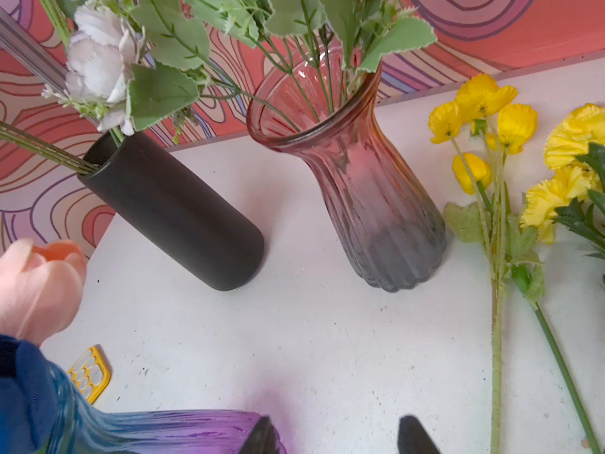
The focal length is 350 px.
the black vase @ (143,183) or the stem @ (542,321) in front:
the stem
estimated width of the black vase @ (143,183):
8.6 cm
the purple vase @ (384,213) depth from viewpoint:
29.2 cm
